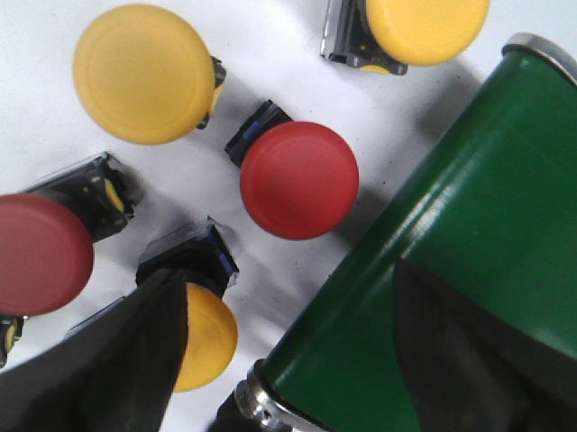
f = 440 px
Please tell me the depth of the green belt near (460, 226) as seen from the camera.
Estimated at 15.7 centimeters.
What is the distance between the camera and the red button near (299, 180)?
Around 13.7 centimeters.
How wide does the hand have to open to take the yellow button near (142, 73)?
Looks like 3.8 centimeters.
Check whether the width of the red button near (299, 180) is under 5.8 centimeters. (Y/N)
Y
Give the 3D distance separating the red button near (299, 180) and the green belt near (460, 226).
I get 6.2 centimeters.
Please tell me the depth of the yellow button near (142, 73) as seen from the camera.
Around 12.3 centimeters.
